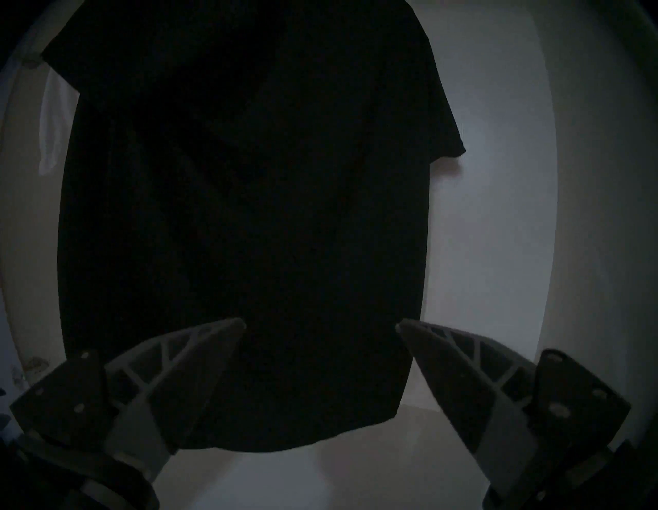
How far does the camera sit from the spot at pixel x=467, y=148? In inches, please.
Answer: 16.1 in
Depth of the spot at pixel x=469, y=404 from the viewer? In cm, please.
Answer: 6.7 cm
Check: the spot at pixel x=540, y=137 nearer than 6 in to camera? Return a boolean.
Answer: false
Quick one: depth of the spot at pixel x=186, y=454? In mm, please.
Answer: 377 mm
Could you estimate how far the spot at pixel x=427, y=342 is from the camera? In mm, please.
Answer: 93 mm
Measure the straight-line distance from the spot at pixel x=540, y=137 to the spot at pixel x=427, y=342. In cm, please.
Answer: 47.3 cm
